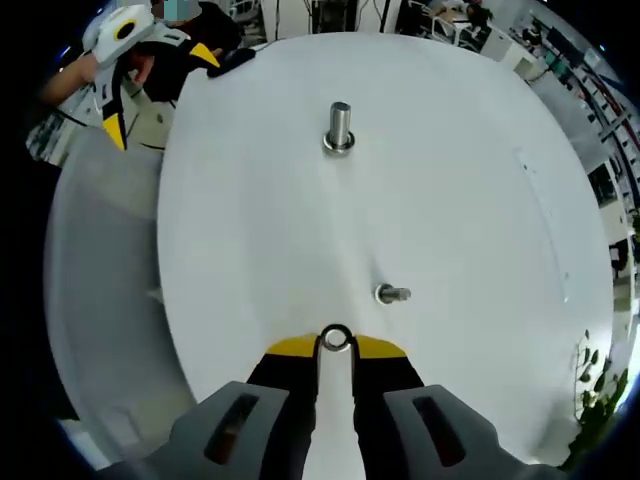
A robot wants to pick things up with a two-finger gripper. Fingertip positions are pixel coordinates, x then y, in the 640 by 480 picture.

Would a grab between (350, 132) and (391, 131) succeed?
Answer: No

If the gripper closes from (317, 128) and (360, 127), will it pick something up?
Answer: Yes

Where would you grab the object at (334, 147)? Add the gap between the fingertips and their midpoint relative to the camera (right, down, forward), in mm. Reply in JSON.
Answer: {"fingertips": [[318, 118], [360, 141]], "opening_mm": 54, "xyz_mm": [12, -119, 193]}

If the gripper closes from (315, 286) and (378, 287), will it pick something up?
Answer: No

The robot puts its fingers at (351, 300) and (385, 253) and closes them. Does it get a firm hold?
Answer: No

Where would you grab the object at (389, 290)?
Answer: [[391, 262], [394, 327]]

